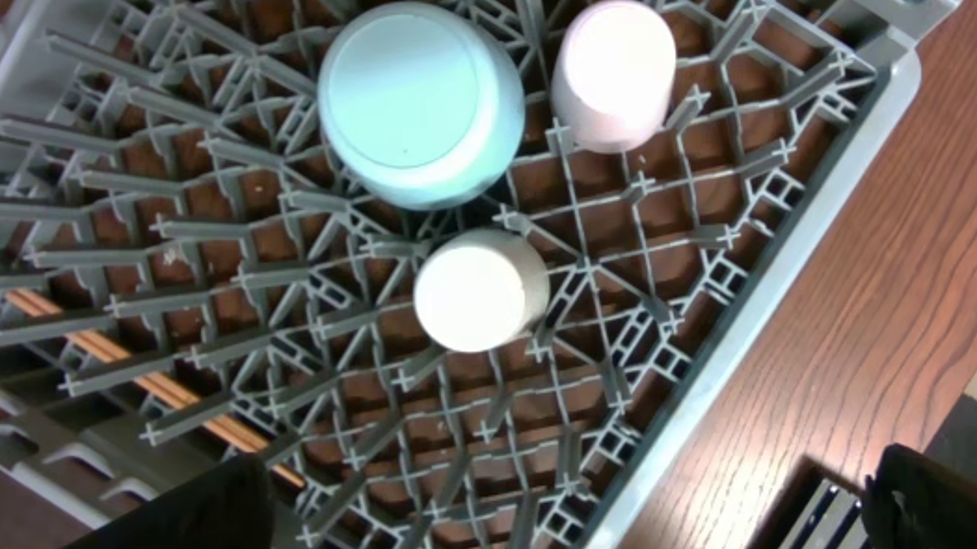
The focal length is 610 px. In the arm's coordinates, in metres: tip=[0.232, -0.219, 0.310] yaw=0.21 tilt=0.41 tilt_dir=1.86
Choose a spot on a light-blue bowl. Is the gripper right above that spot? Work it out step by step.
Light-blue bowl: at (419, 80)
Where the gripper would land: (578, 322)
Gap right in the picture ~ -0.084 m
Gap up in the picture ~ 0.135 m
Picture right, in the arm's axes = (cos(yaw), sin(yaw)) = (cos(0.21), sin(0.21)) = (0.978, 0.208)
Picture up, in the arm's axes = (-sin(yaw), cos(yaw)) = (-0.208, 0.978)
Move = gap right * picture right + gap up * picture up = -0.084 * (0.978, 0.208) + 0.135 * (-0.208, 0.978) = (-0.110, 0.115) m
New position = tip + move = (0.232, -0.219) + (-0.110, 0.115) = (0.122, -0.104) m
Length of the move = sqrt((-0.110)**2 + 0.115**2) = 0.159 m
Lined up (within 0.02 m)? 0.159 >= 0.02, so no
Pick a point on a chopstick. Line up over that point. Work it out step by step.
Chopstick: at (175, 395)
Where the gripper would land: (578, 322)
Gap right in the picture ~ -0.278 m
Gap up in the picture ~ -0.051 m
Picture right, in the arm's axes = (cos(yaw), sin(yaw)) = (cos(0.21), sin(0.21)) = (0.978, 0.208)
Picture up, in the arm's axes = (-sin(yaw), cos(yaw)) = (-0.208, 0.978)
Move = gap right * picture right + gap up * picture up = -0.278 * (0.978, 0.208) + (-0.051) * (-0.208, 0.978) = (-0.261, -0.108) m
New position = tip + move = (0.232, -0.219) + (-0.261, -0.108) = (-0.029, -0.327) m
Length of the move = sqrt((-0.261)**2 + (-0.108)**2) = 0.282 m
Lined up before moving (within 0.02 m)? 0.282 >= 0.02, so no
